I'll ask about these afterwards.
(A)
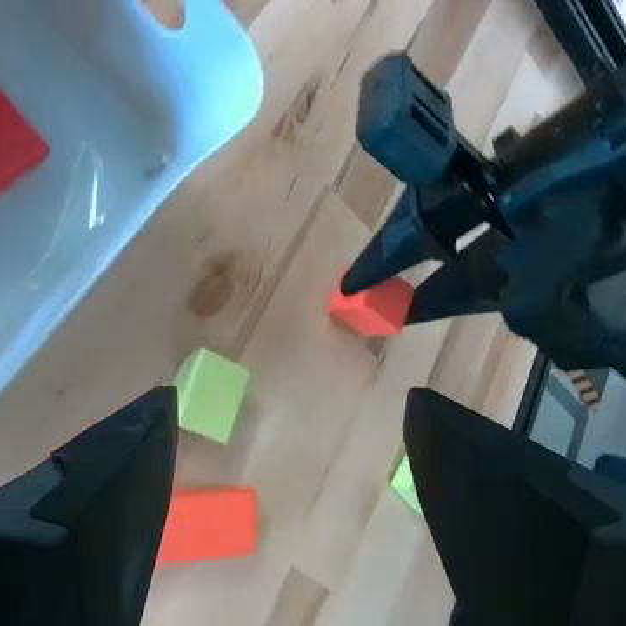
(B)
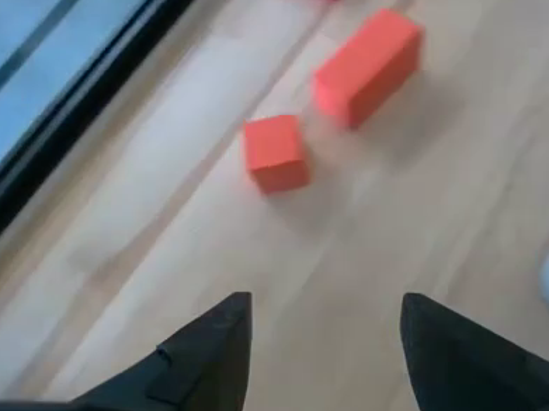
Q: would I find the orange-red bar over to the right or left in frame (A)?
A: left
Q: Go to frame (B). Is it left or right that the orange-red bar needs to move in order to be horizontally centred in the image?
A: left
